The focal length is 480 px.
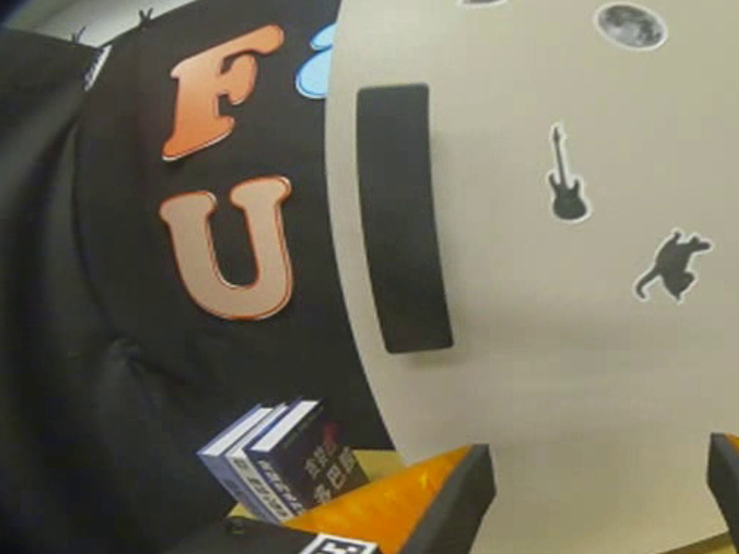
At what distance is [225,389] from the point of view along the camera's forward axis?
0.929m

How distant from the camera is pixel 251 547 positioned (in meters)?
0.091

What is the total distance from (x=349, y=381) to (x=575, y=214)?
651 millimetres

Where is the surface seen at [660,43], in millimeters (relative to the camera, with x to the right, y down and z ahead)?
(156, -169, 220)

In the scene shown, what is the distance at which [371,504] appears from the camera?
11.8cm

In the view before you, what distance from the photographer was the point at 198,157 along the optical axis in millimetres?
895

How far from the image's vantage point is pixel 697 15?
21.2cm

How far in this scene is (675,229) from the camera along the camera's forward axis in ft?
0.771

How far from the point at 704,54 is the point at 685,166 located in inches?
3.55

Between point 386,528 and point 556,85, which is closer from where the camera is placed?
point 386,528

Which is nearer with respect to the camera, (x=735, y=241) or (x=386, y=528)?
(x=386, y=528)

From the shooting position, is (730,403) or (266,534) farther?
(730,403)

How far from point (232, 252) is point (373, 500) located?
31.53 inches

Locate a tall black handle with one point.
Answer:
[403,217]

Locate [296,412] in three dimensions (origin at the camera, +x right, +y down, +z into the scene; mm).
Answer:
(-102, 184, 578)

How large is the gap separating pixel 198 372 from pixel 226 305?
0.625 ft

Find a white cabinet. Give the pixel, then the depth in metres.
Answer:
[598,224], 0.242 metres

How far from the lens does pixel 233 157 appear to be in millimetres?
864

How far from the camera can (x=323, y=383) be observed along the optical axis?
2.774 ft
